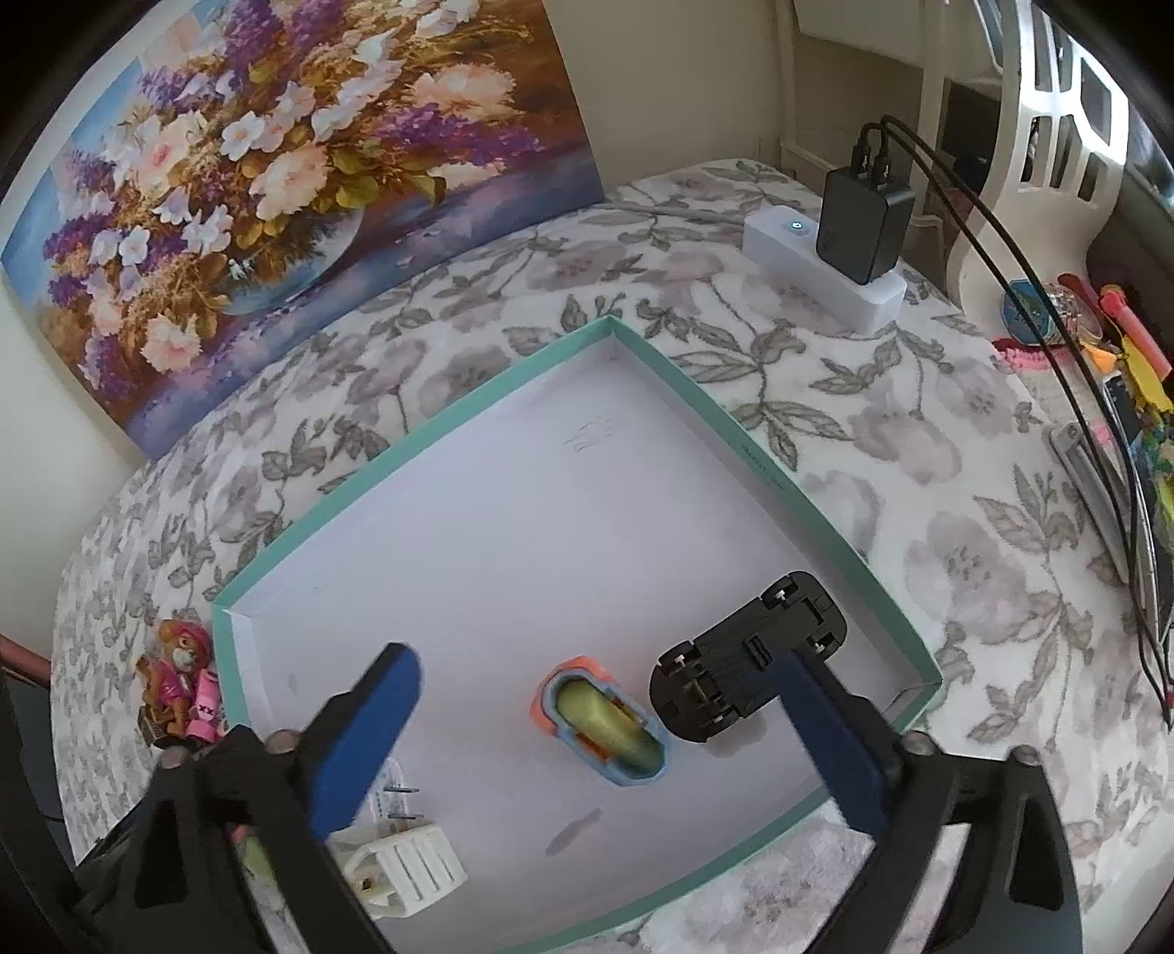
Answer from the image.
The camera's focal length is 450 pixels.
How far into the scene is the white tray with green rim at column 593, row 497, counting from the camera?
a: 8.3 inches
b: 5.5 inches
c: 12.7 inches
a
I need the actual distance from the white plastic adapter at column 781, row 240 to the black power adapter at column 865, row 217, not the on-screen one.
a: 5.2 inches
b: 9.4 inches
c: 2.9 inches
c
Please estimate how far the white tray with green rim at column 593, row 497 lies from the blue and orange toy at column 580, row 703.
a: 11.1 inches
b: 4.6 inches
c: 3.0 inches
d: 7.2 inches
b
